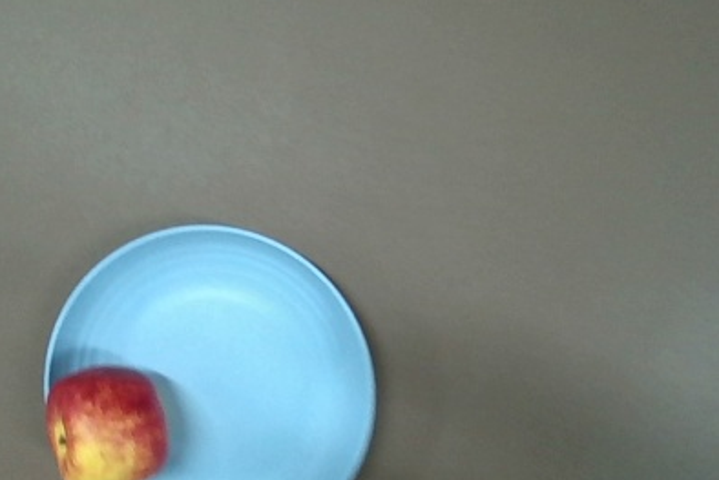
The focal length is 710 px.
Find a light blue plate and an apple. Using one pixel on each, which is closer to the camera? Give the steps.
Light blue plate: at (250, 345), depth ≈ 42.9 cm
Apple: at (104, 411), depth ≈ 38.5 cm
Comparison: 38.5 < 42.9
Closer: apple
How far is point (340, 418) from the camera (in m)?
0.423
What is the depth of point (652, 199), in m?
0.403
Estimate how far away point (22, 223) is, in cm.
44.3
